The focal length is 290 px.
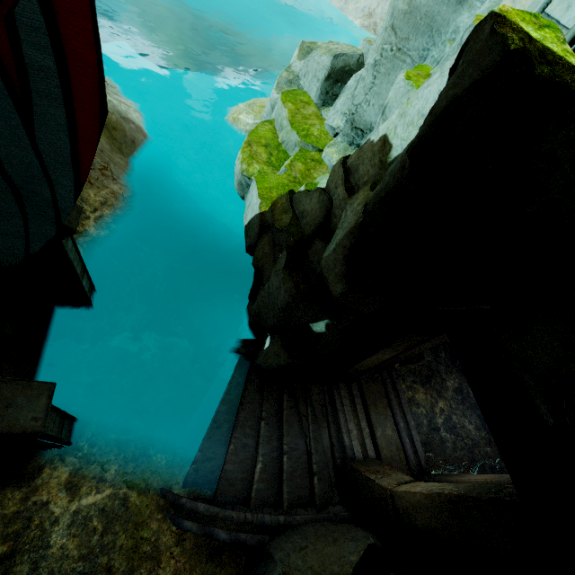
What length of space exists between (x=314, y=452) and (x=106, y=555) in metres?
4.28

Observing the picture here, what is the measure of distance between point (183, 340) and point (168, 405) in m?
1.85

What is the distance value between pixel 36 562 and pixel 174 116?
1574cm

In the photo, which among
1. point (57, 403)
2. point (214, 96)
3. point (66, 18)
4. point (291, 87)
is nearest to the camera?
point (66, 18)

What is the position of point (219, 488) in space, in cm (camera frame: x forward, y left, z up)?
(637, 150, -445)

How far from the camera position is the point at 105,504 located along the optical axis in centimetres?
575

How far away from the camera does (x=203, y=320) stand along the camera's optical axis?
9164 millimetres

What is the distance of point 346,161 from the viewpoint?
6.09 m

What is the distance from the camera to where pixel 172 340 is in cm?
853

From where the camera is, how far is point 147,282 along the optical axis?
909 cm

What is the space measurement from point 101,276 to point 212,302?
10.9 ft

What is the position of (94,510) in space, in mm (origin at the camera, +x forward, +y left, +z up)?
(5629, 3773, -4371)

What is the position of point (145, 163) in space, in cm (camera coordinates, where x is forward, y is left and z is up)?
(1164, 577, 504)

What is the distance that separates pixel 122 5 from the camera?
2769 cm

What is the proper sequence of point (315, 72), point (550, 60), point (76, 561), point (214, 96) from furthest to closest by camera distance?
point (214, 96) → point (315, 72) → point (76, 561) → point (550, 60)

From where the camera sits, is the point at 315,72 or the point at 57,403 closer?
the point at 57,403

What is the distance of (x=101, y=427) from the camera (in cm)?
669

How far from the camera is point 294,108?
10328mm

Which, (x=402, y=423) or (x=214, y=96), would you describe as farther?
(x=214, y=96)

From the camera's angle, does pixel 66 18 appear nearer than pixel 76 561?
Yes

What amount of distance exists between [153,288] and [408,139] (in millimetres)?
8020

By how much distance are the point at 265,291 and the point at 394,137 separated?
4365mm

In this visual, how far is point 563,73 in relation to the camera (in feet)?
6.52
